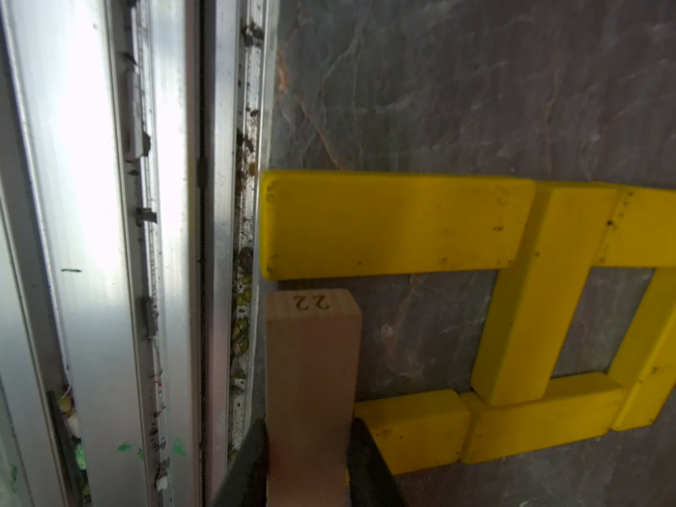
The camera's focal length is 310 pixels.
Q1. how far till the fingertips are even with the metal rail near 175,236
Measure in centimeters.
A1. Approx. 2.8 cm.

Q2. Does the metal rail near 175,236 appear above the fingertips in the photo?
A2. Yes.

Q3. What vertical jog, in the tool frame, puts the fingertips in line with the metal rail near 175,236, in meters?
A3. 0.052 m up.

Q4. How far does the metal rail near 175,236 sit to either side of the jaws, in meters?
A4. 0.042 m to the left.

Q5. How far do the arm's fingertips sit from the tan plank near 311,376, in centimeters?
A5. Approx. 2.6 cm.

